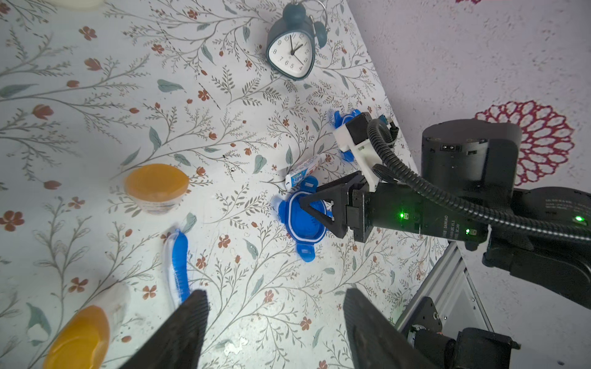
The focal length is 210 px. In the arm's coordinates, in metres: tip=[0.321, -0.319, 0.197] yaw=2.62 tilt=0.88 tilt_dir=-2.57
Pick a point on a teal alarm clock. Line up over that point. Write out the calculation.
Teal alarm clock: at (294, 31)
Going straight down, the gripper lands at: (206, 267)
Offset right in the picture: about 0.085 m
Offset up in the picture: about 0.320 m
Picture right, in the arm's axes = (cos(yaw), sin(yaw)) = (cos(2.62), sin(2.62)) = (-0.867, 0.498)
Picture up, in the arm's axes = (-sin(yaw), cos(yaw)) = (-0.498, -0.867)
Move = offset right * picture right + offset up * picture up = 0.085 * (-0.867, 0.498) + 0.320 * (-0.498, -0.867) = (-0.233, -0.235) m
Goal = tip + move = (0.321, -0.319) + (-0.233, -0.235) = (0.088, -0.554) m
Distance to move = sqrt((-0.233)^2 + (-0.235)^2) = 0.331 m
Already lined up (within 0.02 m)? 0.331 >= 0.02, so no
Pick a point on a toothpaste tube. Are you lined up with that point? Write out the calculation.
Toothpaste tube: at (296, 176)
Going straight down, the gripper lands at: (206, 267)
Offset right in the picture: about 0.127 m
Offset up in the picture: about 0.127 m
Picture right, in the arm's axes = (cos(yaw), sin(yaw)) = (cos(2.62), sin(2.62)) = (-0.867, 0.498)
Picture up, in the arm's axes = (-sin(yaw), cos(yaw)) = (-0.498, -0.867)
Move = offset right * picture right + offset up * picture up = 0.127 * (-0.867, 0.498) + 0.127 * (-0.498, -0.867) = (-0.173, -0.047) m
Goal = tip + move = (0.321, -0.319) + (-0.173, -0.047) = (0.148, -0.366) m
Distance to move = sqrt((-0.173)^2 + (-0.047)^2) = 0.179 m
Lined up (within 0.02 m)? 0.179 >= 0.02, so no
